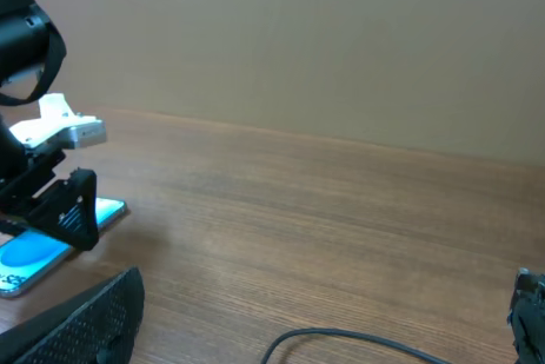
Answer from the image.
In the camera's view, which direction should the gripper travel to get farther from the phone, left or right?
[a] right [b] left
a

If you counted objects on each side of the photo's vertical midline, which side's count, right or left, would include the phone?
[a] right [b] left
b

